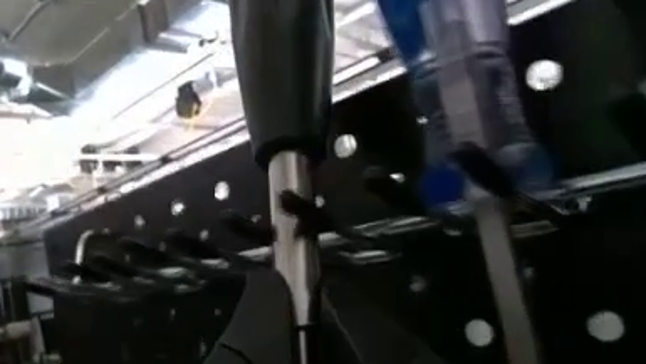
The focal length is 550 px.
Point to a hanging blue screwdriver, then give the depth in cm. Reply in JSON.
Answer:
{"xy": [440, 42], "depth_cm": 10.6}

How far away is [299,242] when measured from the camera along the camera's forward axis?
0.10 m

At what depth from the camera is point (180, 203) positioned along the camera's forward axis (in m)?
0.18

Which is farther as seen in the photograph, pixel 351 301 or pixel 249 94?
pixel 249 94

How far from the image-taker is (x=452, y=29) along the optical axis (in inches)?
4.14

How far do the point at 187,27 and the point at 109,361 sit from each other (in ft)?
7.33

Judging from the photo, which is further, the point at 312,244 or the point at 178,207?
the point at 178,207

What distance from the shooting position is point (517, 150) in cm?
10.2

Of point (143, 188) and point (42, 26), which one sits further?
point (42, 26)

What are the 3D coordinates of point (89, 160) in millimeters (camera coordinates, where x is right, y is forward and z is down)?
(-1621, 3602, -153)

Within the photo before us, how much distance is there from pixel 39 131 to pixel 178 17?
177.4cm

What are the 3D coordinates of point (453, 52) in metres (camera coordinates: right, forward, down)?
(0.024, 0.105, -0.024)

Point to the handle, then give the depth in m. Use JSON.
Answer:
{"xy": [281, 22], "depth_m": 0.115}

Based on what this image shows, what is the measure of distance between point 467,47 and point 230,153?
8.5 centimetres

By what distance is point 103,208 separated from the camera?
21.3 cm

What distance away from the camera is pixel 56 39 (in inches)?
99.25

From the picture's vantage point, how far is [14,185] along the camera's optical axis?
348.6 centimetres

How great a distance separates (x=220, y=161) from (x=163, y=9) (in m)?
2.33

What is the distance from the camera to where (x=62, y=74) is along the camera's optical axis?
2.75 meters
